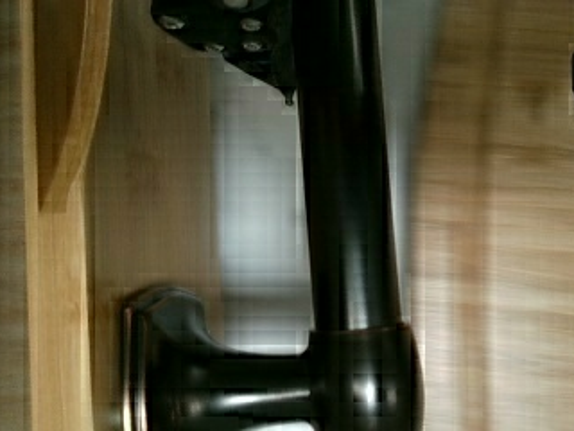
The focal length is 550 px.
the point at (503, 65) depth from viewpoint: 0.197 meters
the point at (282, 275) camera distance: 0.218 meters
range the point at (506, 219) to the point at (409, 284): 0.041 meters
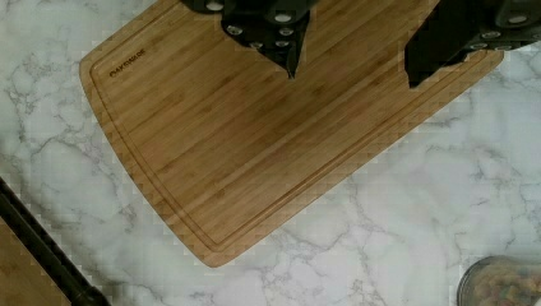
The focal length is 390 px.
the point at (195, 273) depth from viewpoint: 0.440 meters
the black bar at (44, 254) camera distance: 0.367 meters
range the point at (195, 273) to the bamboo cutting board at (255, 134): 0.169 meters
